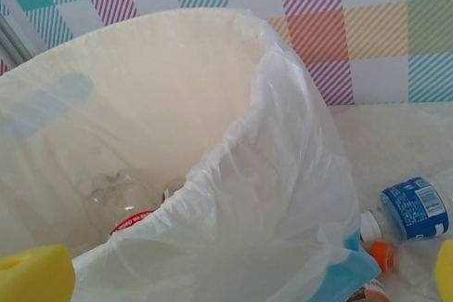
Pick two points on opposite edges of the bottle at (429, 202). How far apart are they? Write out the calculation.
True size ~ 6.1 cm
Opposite edges: (419, 176), (442, 232)
Size in pixels = sqrt((442 - 419)**2 + (232 - 176)**2) = 61 px
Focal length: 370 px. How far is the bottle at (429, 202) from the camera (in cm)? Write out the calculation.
Distance from the camera = focal length * true size / size in pixels = 370 * 6.1 / 61 = 37.0 cm
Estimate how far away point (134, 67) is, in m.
0.35
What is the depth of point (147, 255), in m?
0.14
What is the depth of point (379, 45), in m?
0.56
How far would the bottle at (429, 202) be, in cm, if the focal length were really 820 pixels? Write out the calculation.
Distance from the camera = focal length * true size / size in pixels = 820 * 6.1 / 61 = 82.0 cm
